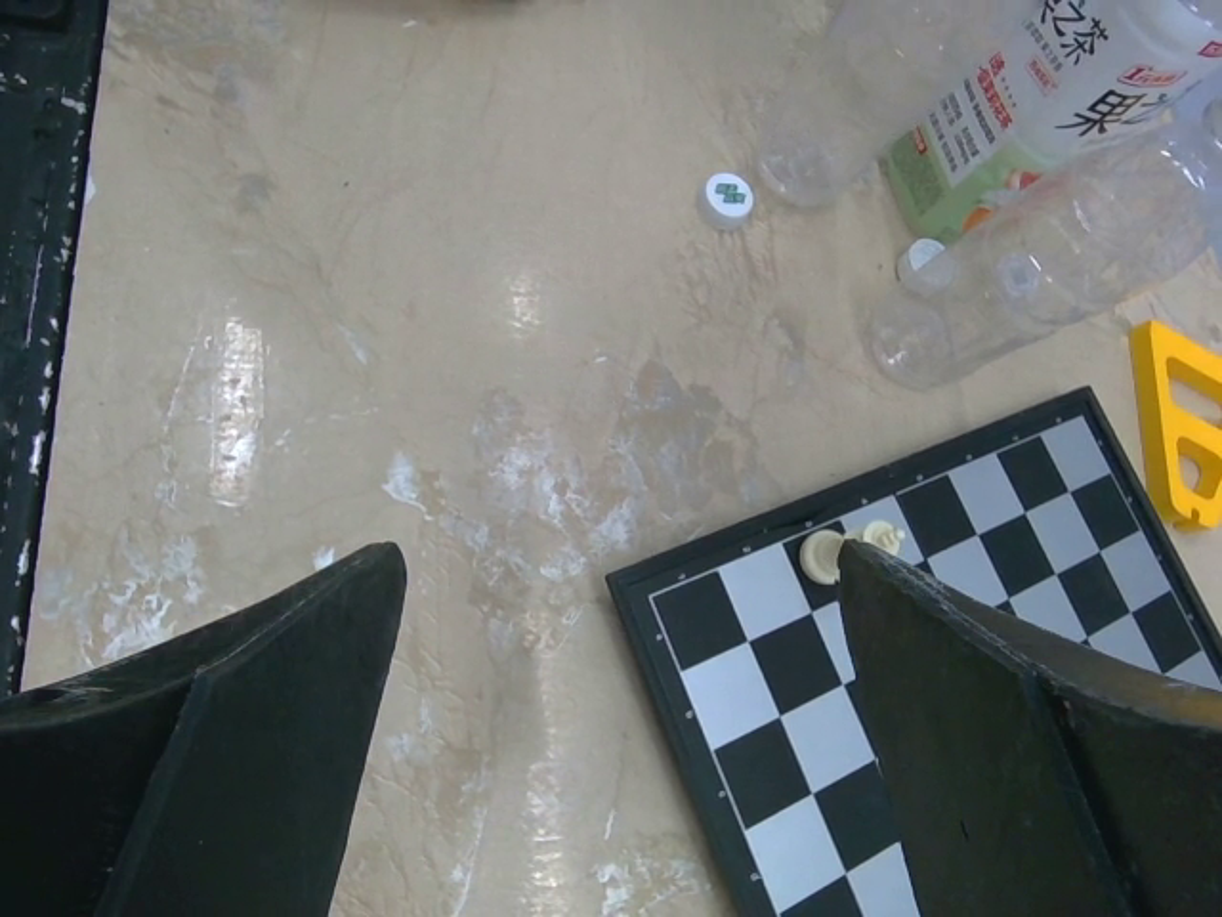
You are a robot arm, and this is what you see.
Estimate how far the chessboard at (1028, 514) lies from the white cap at (728, 199) in the physical scene.
~9.3 in

Do you know how wide the white cap at (728, 199) is?
~1.2 in

how far away is the white cap at (728, 199) from the camera in this shot
~16.4 in

How far does the bottle at (1114, 224) lie from the point of view of this shot?
~11.3 in

